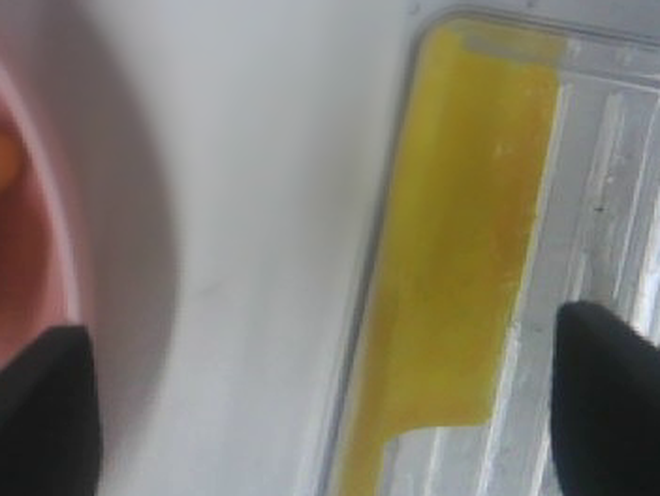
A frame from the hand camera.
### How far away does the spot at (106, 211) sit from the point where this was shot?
216 millimeters

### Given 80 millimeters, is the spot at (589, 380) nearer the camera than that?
no

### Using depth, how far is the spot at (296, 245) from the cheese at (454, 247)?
37 millimeters

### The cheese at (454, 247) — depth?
204 millimeters

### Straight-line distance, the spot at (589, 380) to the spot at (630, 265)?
114 millimeters

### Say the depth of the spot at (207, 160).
213 millimeters

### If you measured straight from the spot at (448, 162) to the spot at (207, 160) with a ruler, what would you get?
55 millimeters

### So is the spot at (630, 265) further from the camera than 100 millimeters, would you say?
yes

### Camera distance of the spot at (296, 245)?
217 millimeters

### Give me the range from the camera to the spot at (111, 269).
219 millimeters

